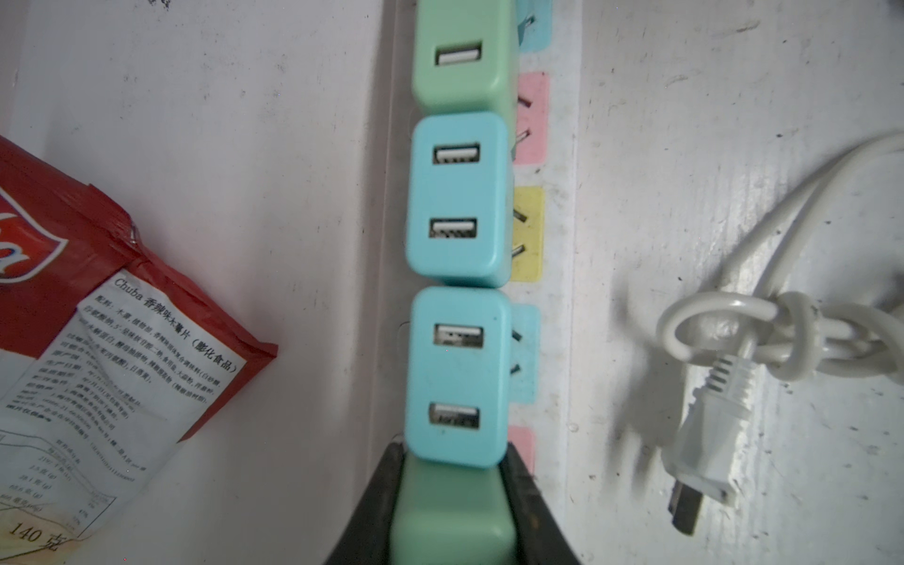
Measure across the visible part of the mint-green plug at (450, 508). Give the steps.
Actual size ~ 2.4 cm
Edges: (394, 508), (509, 508)
Apparent size = 509 - 394 = 115 px
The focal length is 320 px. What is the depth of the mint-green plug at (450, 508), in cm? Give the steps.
Depth = focal length * actual size / apparent size = 320 * 2.4 / 115 = 6.7 cm
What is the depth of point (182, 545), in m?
0.18
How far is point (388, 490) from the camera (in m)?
0.07
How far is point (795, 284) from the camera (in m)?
0.12
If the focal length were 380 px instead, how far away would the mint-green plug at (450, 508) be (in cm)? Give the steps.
Depth = focal length * actual size / apparent size = 380 * 2.4 / 115 = 7.9 cm
